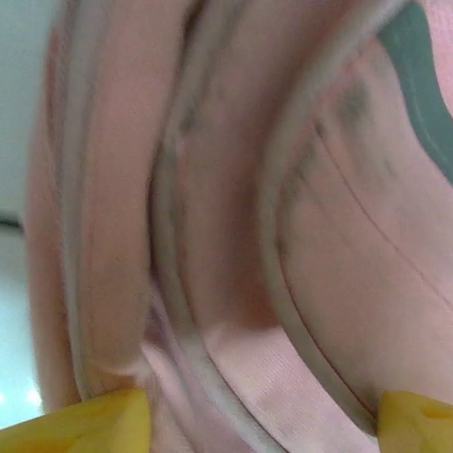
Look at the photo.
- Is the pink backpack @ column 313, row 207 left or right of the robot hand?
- It's right for the pink backpack @ column 313, row 207.
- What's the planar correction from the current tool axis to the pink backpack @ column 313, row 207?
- It's 0.012 m right and 0.038 m up in the gripper's frame.
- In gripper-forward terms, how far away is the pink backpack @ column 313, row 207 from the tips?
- About 0.028 m, forward only.
